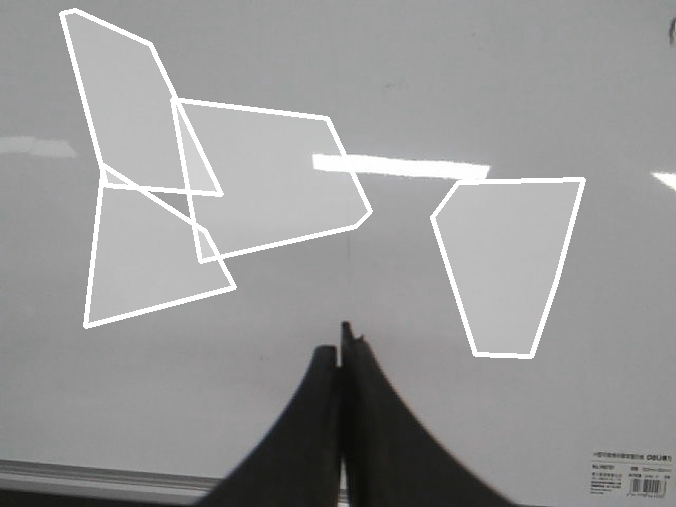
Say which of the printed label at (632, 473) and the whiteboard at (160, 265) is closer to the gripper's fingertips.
the whiteboard
